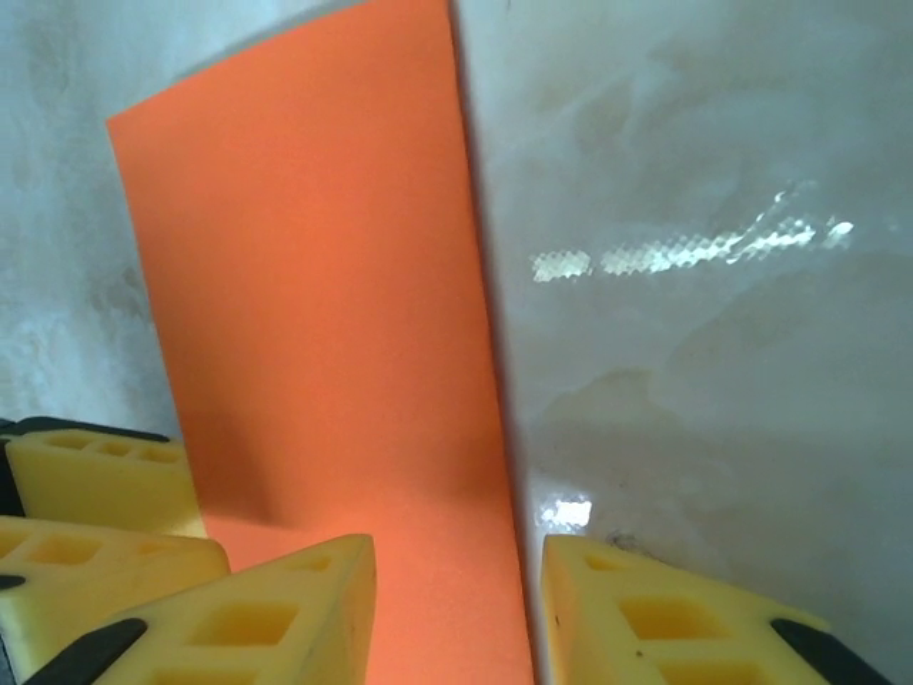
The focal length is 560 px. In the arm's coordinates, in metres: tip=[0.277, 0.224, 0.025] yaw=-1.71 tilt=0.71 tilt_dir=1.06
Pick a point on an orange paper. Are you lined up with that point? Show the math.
Orange paper: pixel (296, 177)
Where the gripper would land if lowered vertically: (513, 522)
Offset right in the image ≈ -0.049 m
Offset up in the image ≈ 0.065 m
Image right, in the arm's axes = (cos(yaw), sin(yaw)) = (cos(-1.71), sin(-1.71)) = (-0.139, -0.990)
Image up, in the arm's axes = (-sin(yaw), cos(yaw)) = (0.990, -0.139)
Move = offset right · image right + offset up · image up = -0.049 · (-0.139, -0.990) + 0.065 · (0.990, -0.139) = (0.071, 0.039) m
Target = tip + move = (0.277, 0.224) + (0.071, 0.039) = (0.348, 0.263) m
Length of the move = √(0.071² + 0.039²) = 0.081 m
Lined up (within 0.02 m)? 0.081 ≥ 0.02, so no
